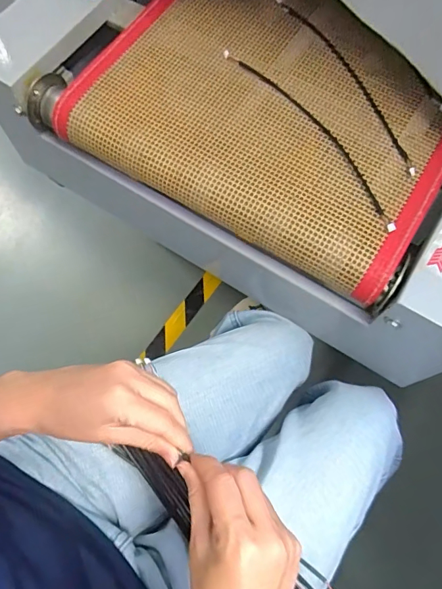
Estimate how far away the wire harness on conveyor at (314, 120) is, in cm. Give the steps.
Opposite edges: (226, 49), (394, 231)
Actual span: about 26.1 cm
Span in pixels = sqrt((394 - 226)^2 + (231 - 49)^2) = 248 px
Focal length: about 430 px
Distance = focal length * actual span / span in pixels = 430 * 26.1 / 248 = 45.3 cm
